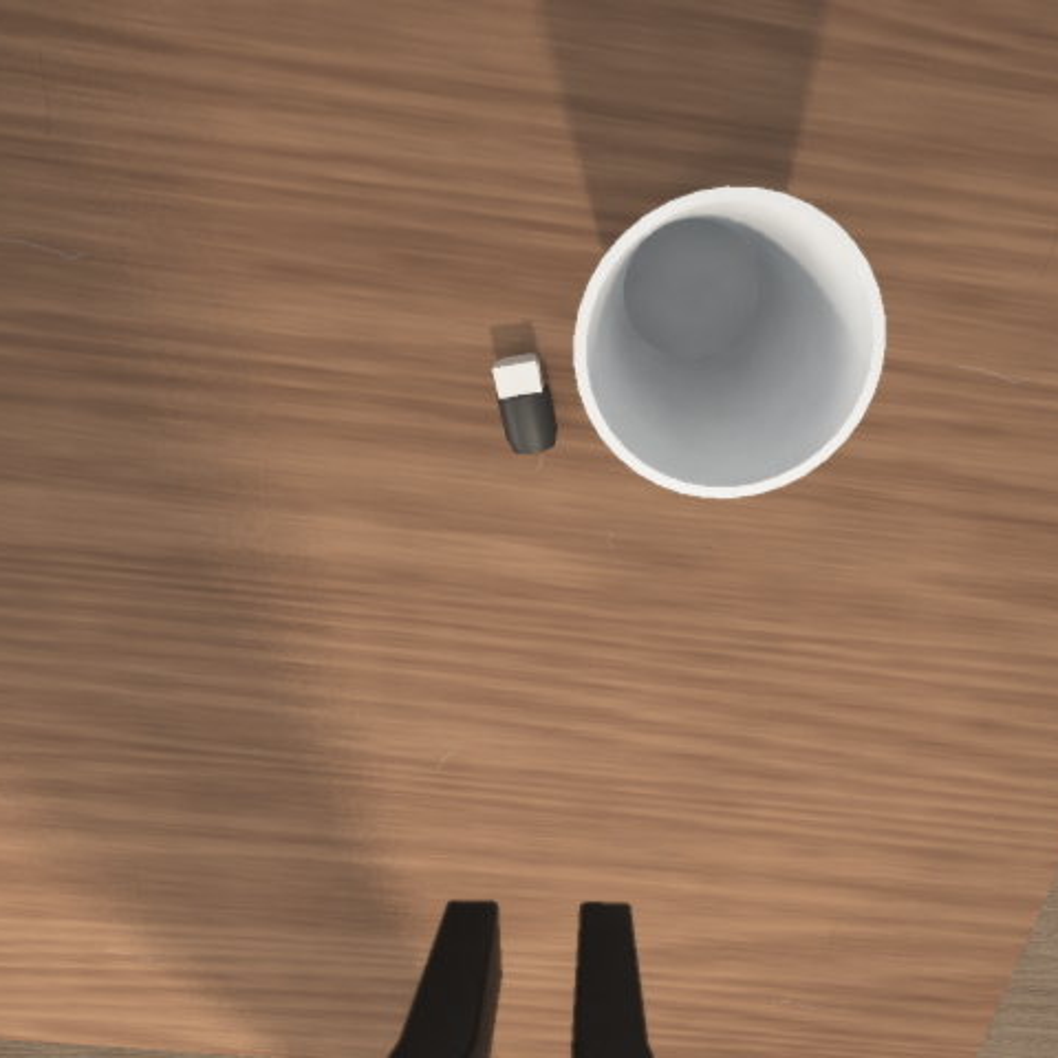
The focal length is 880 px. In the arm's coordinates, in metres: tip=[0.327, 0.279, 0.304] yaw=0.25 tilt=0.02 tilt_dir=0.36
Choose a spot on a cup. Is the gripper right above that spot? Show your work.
Cup: at (730, 342)
Going straight down, the gripper lands at: (579, 433)
Offset right in the picture: about 0.057 m
Offset up in the picture: about 0.037 m
Picture right, in the arm's axes = (cos(yaw), sin(yaw)) = (cos(0.25), sin(0.25)) = (0.969, 0.247)
Picture up, in the arm's axes = (-sin(yaw), cos(yaw)) = (-0.247, 0.969)
Move = offset right * picture right + offset up * picture up = 0.057 * (0.969, 0.247) + 0.037 * (-0.247, 0.969) = (0.046, 0.050) m
New position = tip + move = (0.327, 0.279) + (0.046, 0.050) = (0.373, 0.329) m
Length of the move = sqrt(0.046^2 + 0.050^2) = 0.068 m
Lined up (within 0.02 m)? 0.068 >= 0.02, so no
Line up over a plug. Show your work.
Plug: at (525, 404)
Going straight down, the gripper lands at: (579, 433)
Offset right in the picture: about -0.020 m
Offset up in the picture: about 0.016 m
Picture right, in the arm's axes = (cos(yaw), sin(yaw)) = (cos(0.25), sin(0.25)) = (0.969, 0.247)
Picture up, in the arm's axes = (-sin(yaw), cos(yaw)) = (-0.247, 0.969)
Move = offset right * picture right + offset up * picture up = -0.020 * (0.969, 0.247) + 0.016 * (-0.247, 0.969) = (-0.023, 0.011) m
New position = tip + move = (0.327, 0.279) + (-0.023, 0.011) = (0.304, 0.290) m
Length of the move = sqrt((-0.023)^2 + 0.011^2) = 0.025 m
Already lined up (within 0.02 m)? 0.025 >= 0.02, so no
